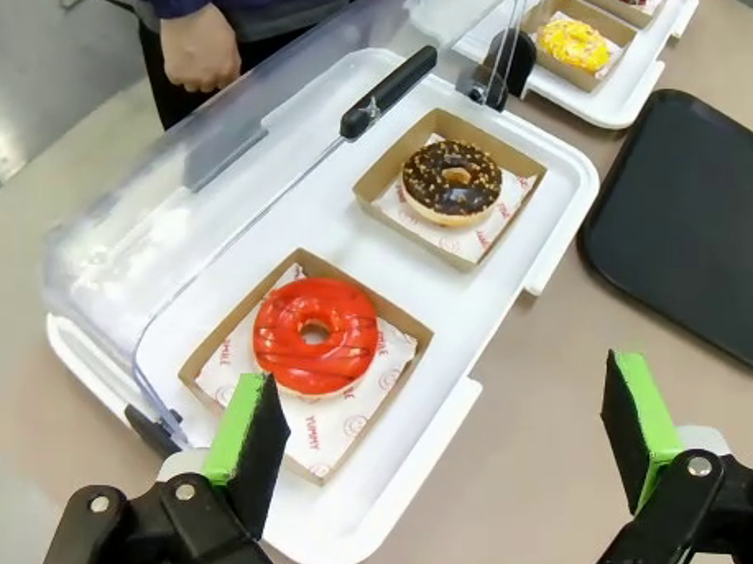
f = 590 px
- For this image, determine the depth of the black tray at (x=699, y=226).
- 58.5 centimetres
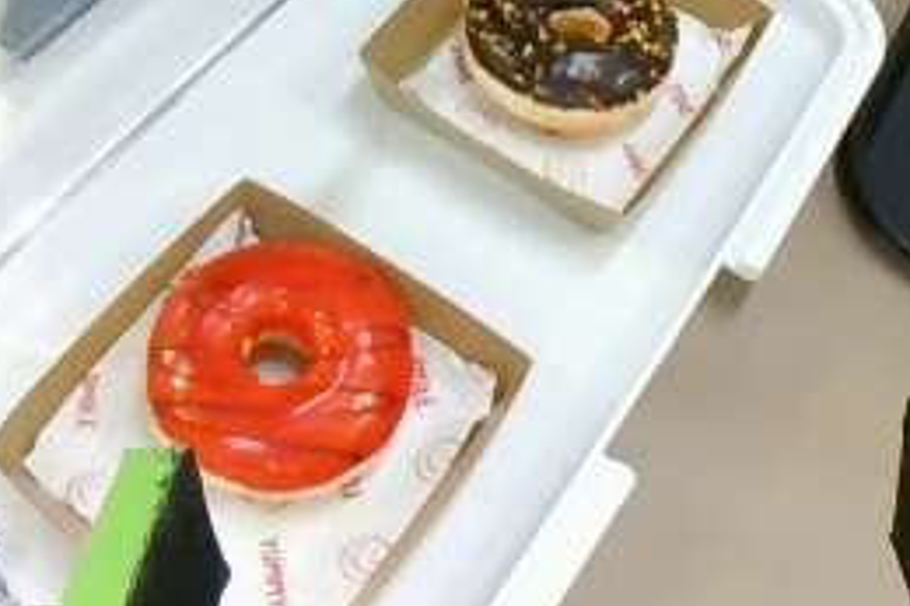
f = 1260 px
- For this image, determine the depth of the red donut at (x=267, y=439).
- 40.5 centimetres
